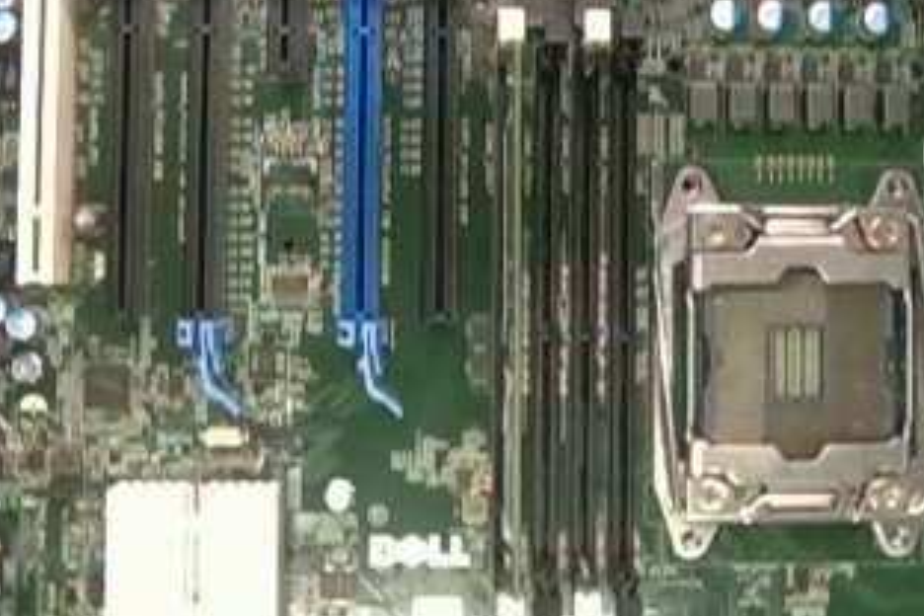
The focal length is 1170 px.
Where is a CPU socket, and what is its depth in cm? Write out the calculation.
Pixel: (798, 383)
Opposite edges: (801, 205), (801, 522)
Size in the image = 522 − 205 = 317 px
Real size ≈ 8.4 cm
Depth = focal length × real size / size in the image = 1170 × 8.4 / 317 = 31.0 cm
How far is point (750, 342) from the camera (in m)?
0.310
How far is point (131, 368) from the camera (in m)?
0.307
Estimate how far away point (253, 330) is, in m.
0.309
